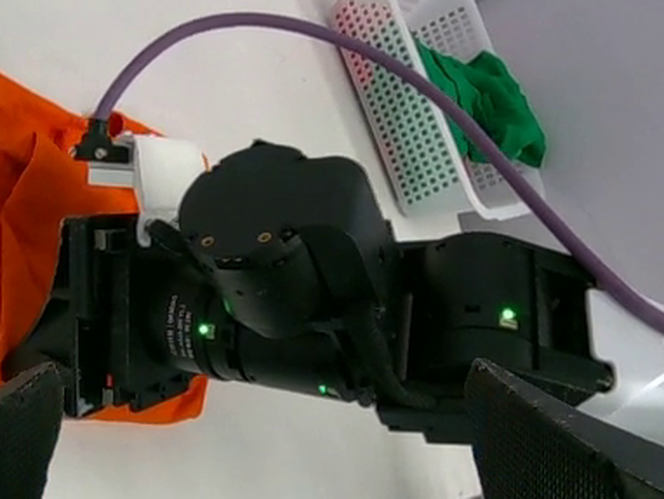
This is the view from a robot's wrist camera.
* **camera depth of pixel (193,482):** 473 millimetres
* **Distance (pixel (275,63), pixel (193,482)):** 452 millimetres
* **direct distance pixel (458,202)–pixel (371,82):** 183 millimetres
* **spatial distance pixel (640,399) to pixel (58,491):** 324 millimetres
* **pixel (2,152) z distance from camera:** 414 millimetres
* **pixel (371,82) depth (from camera):** 827 millimetres
* **farther from lens, pixel (275,63) or pixel (640,399):** pixel (275,63)
* **deeper object, pixel (458,202) vs pixel (58,491):** pixel (458,202)
